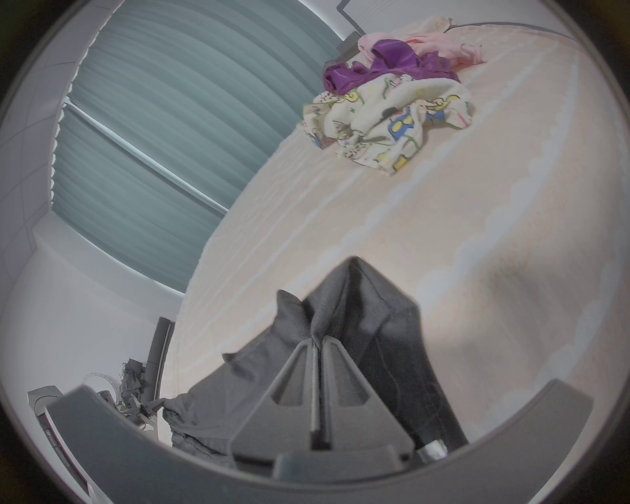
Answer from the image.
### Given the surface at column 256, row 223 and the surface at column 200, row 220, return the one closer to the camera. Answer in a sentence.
The surface at column 256, row 223 is nearer.

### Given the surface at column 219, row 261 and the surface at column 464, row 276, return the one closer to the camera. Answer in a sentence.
The surface at column 464, row 276 is nearer.

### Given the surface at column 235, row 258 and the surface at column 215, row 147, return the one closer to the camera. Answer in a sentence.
The surface at column 235, row 258 is nearer.

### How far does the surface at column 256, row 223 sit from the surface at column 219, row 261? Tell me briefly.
Close to 258 mm.

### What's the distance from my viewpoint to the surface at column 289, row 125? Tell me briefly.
Around 1183 mm.

